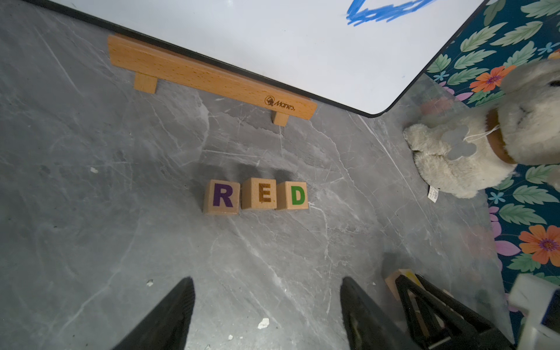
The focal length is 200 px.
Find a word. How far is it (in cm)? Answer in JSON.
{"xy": [259, 193], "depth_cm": 20.2}
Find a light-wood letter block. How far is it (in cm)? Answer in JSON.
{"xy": [222, 191], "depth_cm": 18.5}
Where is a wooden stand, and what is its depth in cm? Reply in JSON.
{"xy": [156, 63], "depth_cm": 15.7}
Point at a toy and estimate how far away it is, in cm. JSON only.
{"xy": [463, 173], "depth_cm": 34.2}
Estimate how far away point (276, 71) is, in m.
0.20
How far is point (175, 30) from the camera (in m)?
0.16
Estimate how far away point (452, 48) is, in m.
0.46
